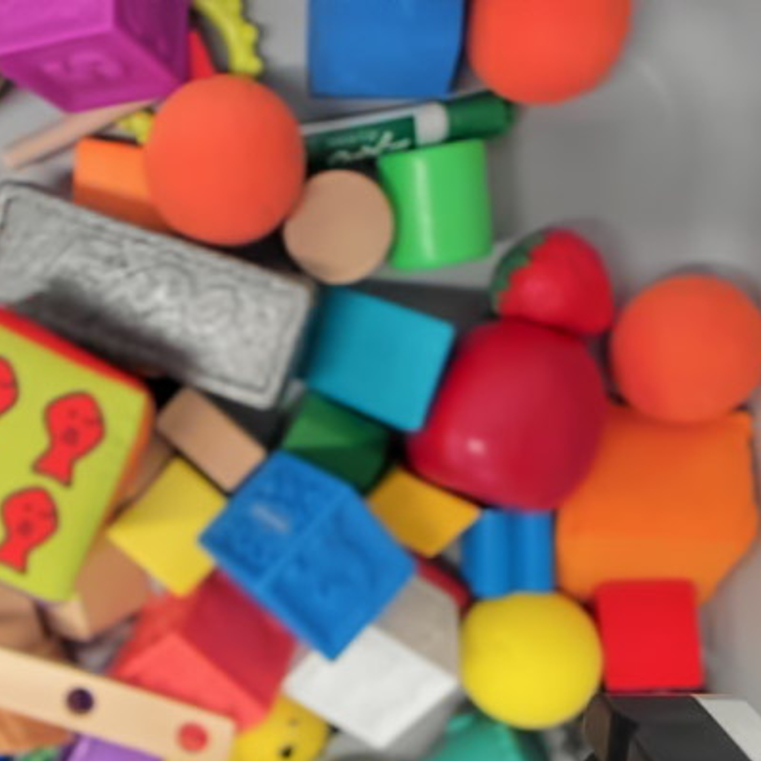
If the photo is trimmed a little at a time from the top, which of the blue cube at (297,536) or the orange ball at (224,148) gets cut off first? the orange ball
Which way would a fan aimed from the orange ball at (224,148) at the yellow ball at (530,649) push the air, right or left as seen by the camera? right
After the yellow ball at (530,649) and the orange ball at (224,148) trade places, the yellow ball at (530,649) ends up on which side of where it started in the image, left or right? left
